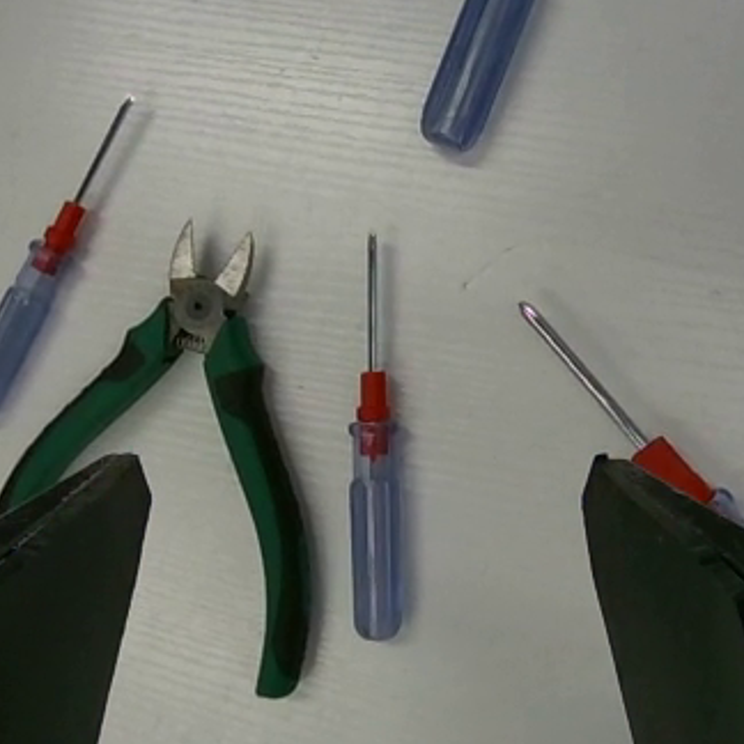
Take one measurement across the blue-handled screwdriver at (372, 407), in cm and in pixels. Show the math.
True span ~ 12.4 cm
Endpoints: (369, 242), (378, 639)
Span in pixels = sqrt((378 - 369)**2 + (639 - 242)**2) = 397 px
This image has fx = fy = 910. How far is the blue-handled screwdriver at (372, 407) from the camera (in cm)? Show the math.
Distance = focal length * true span / span in pixels = 910 * 12.4 / 397 = 28.4 cm
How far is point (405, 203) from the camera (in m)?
0.29
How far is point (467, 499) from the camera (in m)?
0.28
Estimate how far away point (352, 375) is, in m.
0.29
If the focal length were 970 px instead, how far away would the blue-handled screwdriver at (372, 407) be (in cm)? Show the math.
Distance = focal length * true span / span in pixels = 970 * 12.4 / 397 = 30.3 cm
